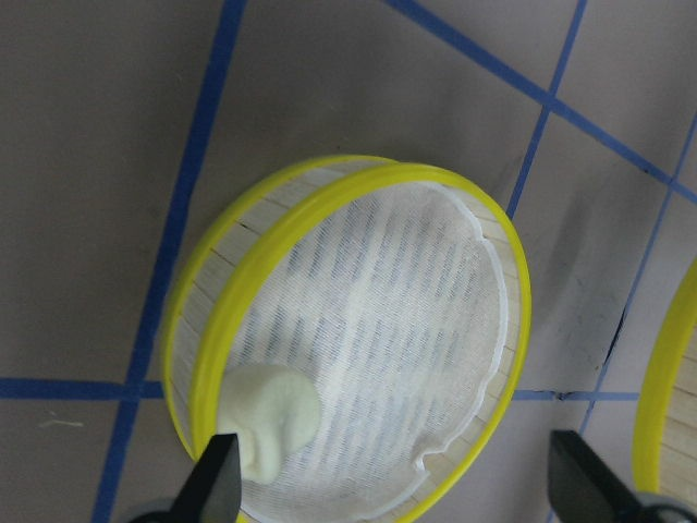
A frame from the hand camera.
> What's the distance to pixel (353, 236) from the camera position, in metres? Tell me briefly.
The distance from the camera to pixel (353, 236) is 0.276 m.
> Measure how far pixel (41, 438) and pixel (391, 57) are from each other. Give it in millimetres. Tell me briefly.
The Euclidean distance from pixel (41, 438) to pixel (391, 57) measures 270 mm.
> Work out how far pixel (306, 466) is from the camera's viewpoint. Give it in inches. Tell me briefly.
The camera sees pixel (306, 466) at a depth of 11.7 in.
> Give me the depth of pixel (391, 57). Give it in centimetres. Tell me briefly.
Pixel (391, 57) sits 29.1 cm from the camera.
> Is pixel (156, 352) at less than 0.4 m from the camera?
yes
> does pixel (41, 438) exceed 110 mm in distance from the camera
yes
